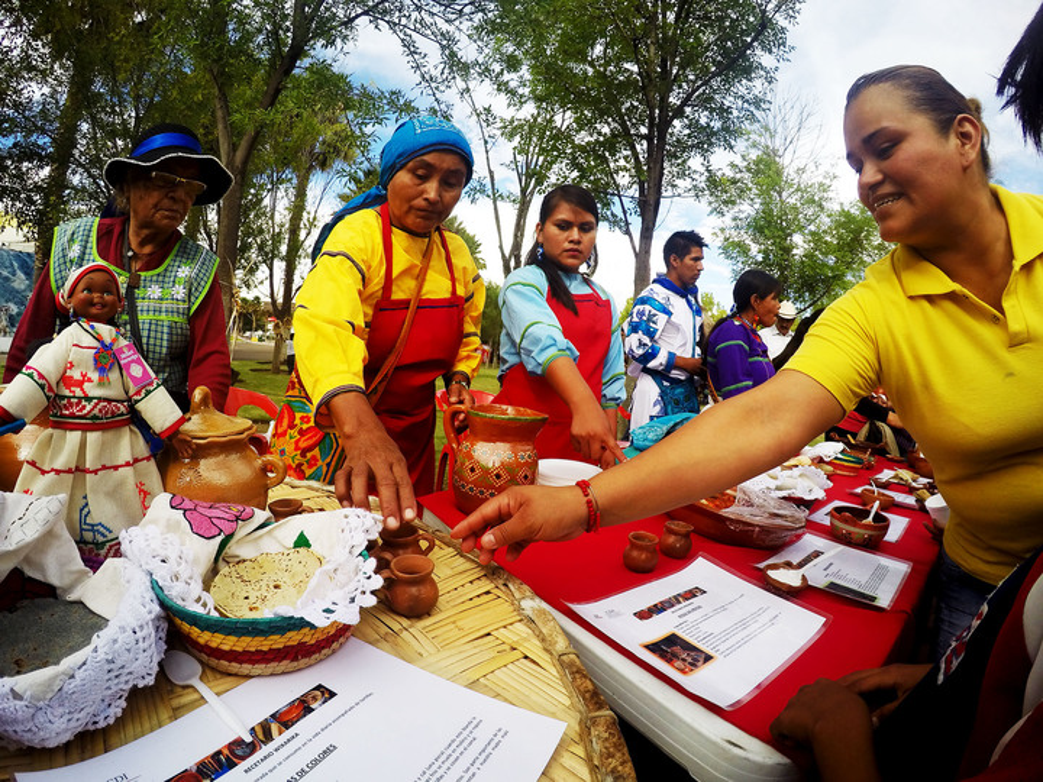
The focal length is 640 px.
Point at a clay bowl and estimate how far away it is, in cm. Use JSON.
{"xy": [735, 526], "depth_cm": 108.3}
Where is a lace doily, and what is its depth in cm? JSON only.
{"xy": [320, 593], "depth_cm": 67.3}
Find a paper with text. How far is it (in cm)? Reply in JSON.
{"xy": [706, 630], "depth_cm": 80.2}
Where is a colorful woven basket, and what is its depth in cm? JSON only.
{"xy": [254, 640], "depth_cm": 62.5}
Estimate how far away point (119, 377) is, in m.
0.883
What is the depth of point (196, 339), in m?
1.418
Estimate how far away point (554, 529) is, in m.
0.800
